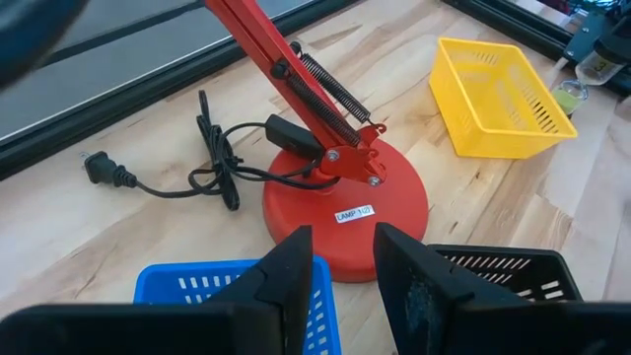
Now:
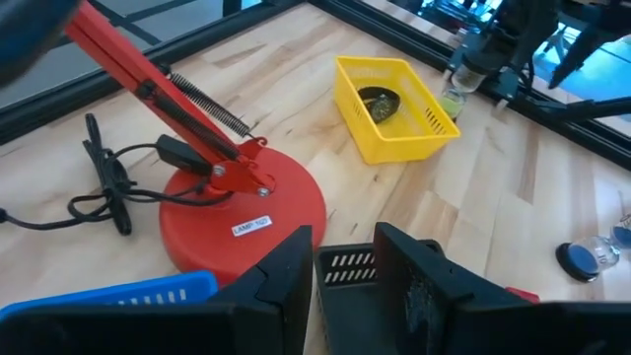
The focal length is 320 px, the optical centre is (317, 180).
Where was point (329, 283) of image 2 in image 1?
hidden
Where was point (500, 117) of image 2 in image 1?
[625, 116]
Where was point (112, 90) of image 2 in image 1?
[220, 68]
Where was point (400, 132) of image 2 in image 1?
[506, 127]
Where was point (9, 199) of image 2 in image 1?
[135, 166]
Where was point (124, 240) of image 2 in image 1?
[230, 215]
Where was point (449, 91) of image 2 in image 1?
[566, 83]
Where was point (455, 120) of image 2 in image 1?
[570, 117]
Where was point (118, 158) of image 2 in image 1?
[228, 135]
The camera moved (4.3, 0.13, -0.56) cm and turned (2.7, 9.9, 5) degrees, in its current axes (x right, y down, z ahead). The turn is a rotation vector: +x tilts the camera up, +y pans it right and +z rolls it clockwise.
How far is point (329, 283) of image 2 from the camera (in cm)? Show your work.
Same point in image 1: hidden, so can't triangulate
Depth by eye ~ 26.7 cm
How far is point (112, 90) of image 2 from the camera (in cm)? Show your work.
Same point in image 1: (220, 68)
Lens distortion: small
With the camera's turn undone = (220, 68) rotated by (-2.7, -9.9, -5) degrees = (148, 89)
Disparity in x = 148 - 112 = 36 px
Pixels from centre = 148 - 317 = -169 px
Depth = (focal length * move right - pixels from centre * move ahead) / disparity = (320 * 4.3 - (-169) * (-0.56)) / 36 = (1376 - 94.64) / 36 = 1281.36 / 36 = 35.6 cm
